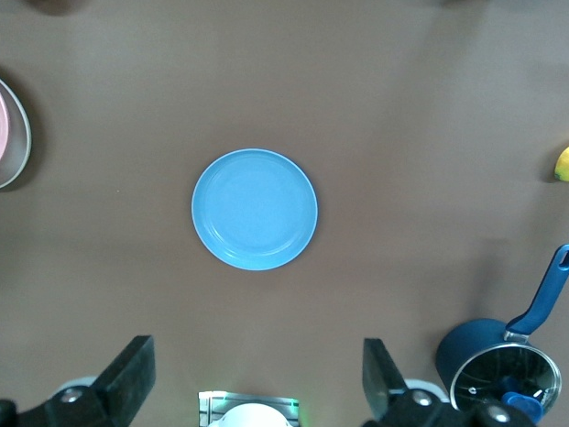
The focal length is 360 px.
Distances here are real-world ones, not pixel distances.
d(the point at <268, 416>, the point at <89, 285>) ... 40.8 cm
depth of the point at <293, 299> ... 62.1 cm
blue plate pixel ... <254, 210>
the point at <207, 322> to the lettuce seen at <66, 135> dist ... can't see any lettuce
